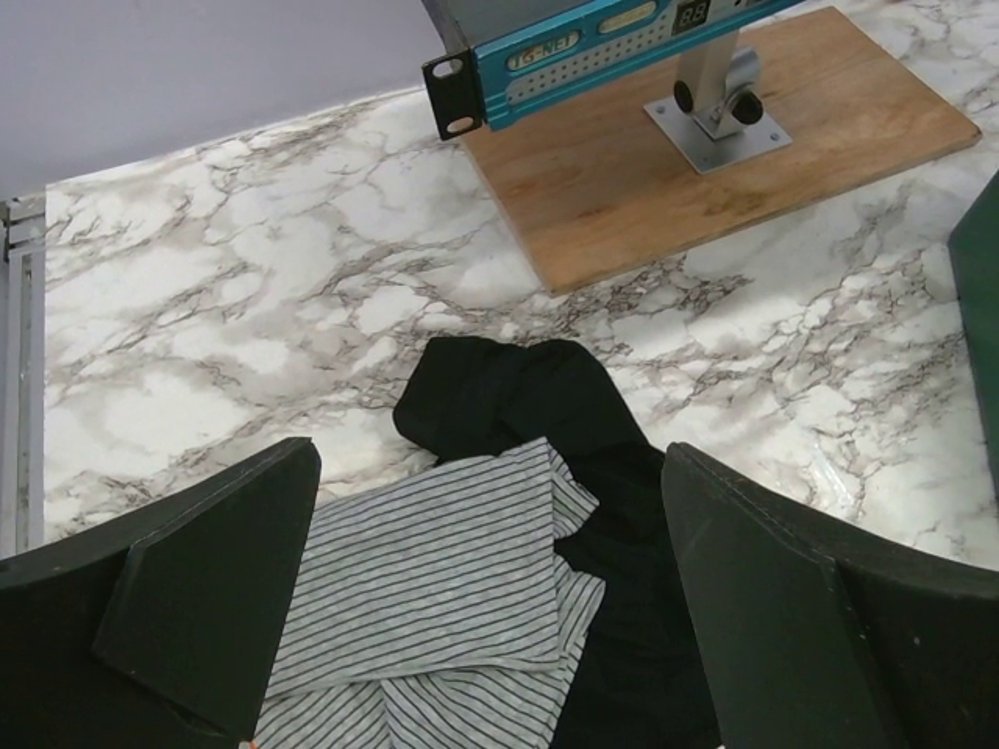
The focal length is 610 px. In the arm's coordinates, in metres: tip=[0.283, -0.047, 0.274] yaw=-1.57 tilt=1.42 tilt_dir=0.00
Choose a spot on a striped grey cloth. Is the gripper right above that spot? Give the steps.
Striped grey cloth: pixel (439, 617)
Going straight down, the gripper lands at: (501, 624)
Gap right in the picture ≈ -0.036 m
Gap up in the picture ≈ 0.005 m
Picture right, in the arm's axes = (cos(yaw), sin(yaw)) = (cos(-1.57), sin(-1.57)) = (0.001, -1.000)
Picture up, in the arm's axes = (-sin(yaw), cos(yaw)) = (1.000, 0.001)
Move = gap right × picture right + gap up × picture up = -0.036 × (0.001, -1.000) + 0.005 × (1.000, 0.001) = (0.005, 0.036) m
New position = tip + move = (0.283, -0.047) + (0.005, 0.036) = (0.288, -0.011) m
Distance to move = √(0.005² + 0.036²) = 0.036 m
Lined up (within 0.02 m)? 0.036 ≥ 0.02, so no
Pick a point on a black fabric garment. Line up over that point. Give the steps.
Black fabric garment: pixel (479, 397)
Going straight down, the gripper lands at: (501, 624)
Gap right in the picture ≈ -0.015 m
Gap up in the picture ≈ 0.146 m
Picture right, in the arm's axes = (cos(yaw), sin(yaw)) = (cos(-1.57), sin(-1.57)) = (0.001, -1.000)
Picture up, in the arm's axes = (-sin(yaw), cos(yaw)) = (1.000, 0.001)
Move = gap right × picture right + gap up × picture up = -0.015 × (0.001, -1.000) + 0.146 × (1.000, 0.001) = (0.146, 0.015) m
New position = tip + move = (0.283, -0.047) + (0.146, 0.015) = (0.429, -0.032) m
Distance to move = √(0.146² + 0.015²) = 0.147 m
Already lined up (within 0.02 m)? 0.147 ≥ 0.02, so no
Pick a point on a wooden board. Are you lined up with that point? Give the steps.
Wooden board: pixel (595, 188)
Going straight down, the gripper lands at: (501, 624)
Gap right in the picture ≈ 0.082 m
Gap up in the picture ≈ 0.358 m
Picture right, in the arm's axes = (cos(yaw), sin(yaw)) = (cos(-1.57), sin(-1.57)) = (0.001, -1.000)
Picture up, in the arm's axes = (-sin(yaw), cos(yaw)) = (1.000, 0.001)
Move = gap right × picture right + gap up × picture up = 0.082 × (0.001, -1.000) + 0.358 × (1.000, 0.001) = (0.358, -0.082) m
New position = tip + move = (0.283, -0.047) + (0.358, -0.082) = (0.641, -0.129) m
Distance to move = √(0.358² + (-0.082)²) = 0.367 m
Lined up (within 0.02 m)? 0.367 ≥ 0.02, so no
